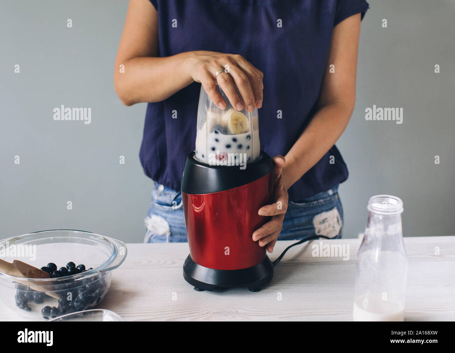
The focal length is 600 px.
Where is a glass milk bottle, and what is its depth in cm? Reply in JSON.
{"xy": [381, 264], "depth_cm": 85.8}
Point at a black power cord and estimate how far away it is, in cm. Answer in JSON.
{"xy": [297, 243], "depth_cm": 113.0}
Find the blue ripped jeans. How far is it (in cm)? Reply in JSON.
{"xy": [293, 226], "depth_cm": 129.2}
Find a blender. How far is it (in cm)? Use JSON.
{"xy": [226, 199], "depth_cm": 92.5}
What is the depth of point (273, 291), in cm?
98.1
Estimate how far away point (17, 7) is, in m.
1.709
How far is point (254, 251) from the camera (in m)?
0.979
